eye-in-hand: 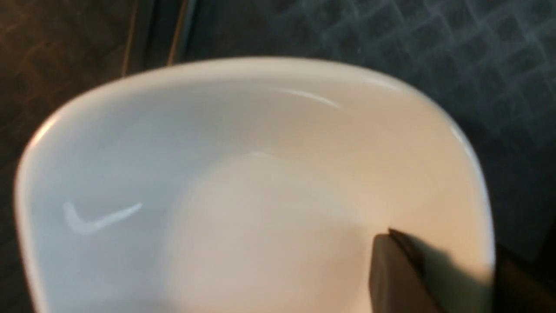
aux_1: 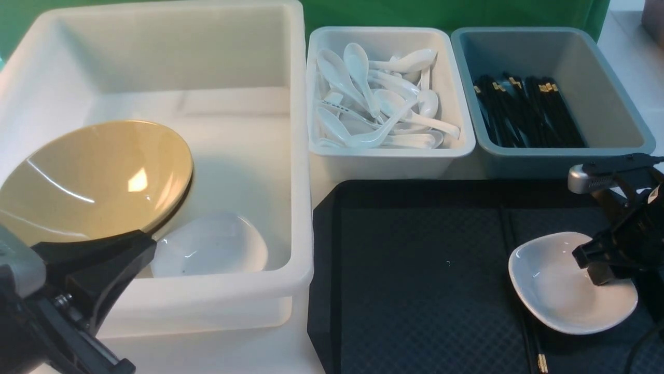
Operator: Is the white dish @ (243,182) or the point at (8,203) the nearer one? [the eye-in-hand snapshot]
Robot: Comparing the white dish @ (243,182) with the point at (8,203), the nearer to the camera is the white dish @ (243,182).
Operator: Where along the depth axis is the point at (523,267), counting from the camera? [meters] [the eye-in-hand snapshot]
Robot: The point at (523,267) appears at a camera distance of 0.092 m.
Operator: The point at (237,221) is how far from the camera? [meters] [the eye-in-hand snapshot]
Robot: From where the picture was taken, the point at (237,221) is about 0.113 m away.
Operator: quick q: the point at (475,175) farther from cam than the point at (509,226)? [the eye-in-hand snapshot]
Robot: no
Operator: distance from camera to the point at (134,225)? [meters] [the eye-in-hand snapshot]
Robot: The point at (134,225) has a depth from the camera of 0.111 m.
